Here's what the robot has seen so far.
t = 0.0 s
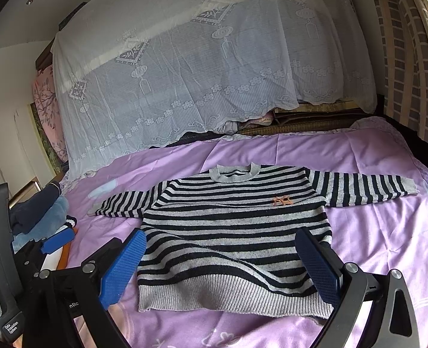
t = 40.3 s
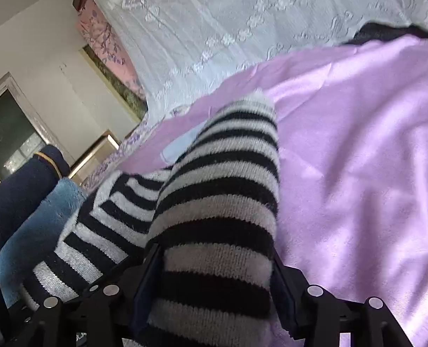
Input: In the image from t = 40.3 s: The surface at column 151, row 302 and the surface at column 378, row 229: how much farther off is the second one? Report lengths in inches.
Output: About 0.9 inches
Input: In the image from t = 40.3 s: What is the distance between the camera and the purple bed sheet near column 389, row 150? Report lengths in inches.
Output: About 5.6 inches
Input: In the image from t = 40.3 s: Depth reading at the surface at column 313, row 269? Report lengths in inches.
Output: About 4.6 inches
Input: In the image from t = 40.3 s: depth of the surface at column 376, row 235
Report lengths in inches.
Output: About 4.1 inches
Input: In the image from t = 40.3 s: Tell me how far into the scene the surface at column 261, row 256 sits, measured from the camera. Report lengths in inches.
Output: About 3.6 inches
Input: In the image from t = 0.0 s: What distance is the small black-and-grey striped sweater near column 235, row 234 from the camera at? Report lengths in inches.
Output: About 13.8 inches
